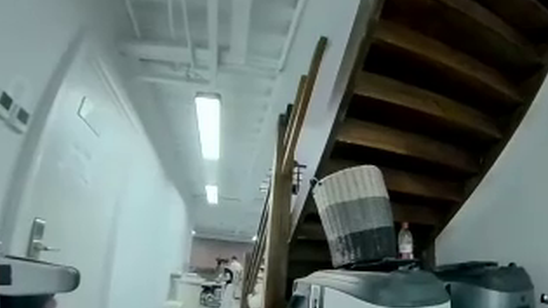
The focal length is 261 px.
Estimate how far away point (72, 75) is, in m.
1.06
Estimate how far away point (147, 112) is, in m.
2.18
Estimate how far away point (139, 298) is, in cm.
247.2
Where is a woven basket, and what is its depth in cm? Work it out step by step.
Pixel: (360, 215)
Opposite edges: (323, 225), (390, 208)
Size in the image = sqrt((390 - 323)**2 + (225 - 208)**2) = 69 px
Physical size ~ 32.4 cm
Depth = focal length * physical size / size in the image = 261 * 32.4 / 69 = 122.6 cm
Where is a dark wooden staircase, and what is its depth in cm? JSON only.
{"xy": [480, 2], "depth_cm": 98.1}
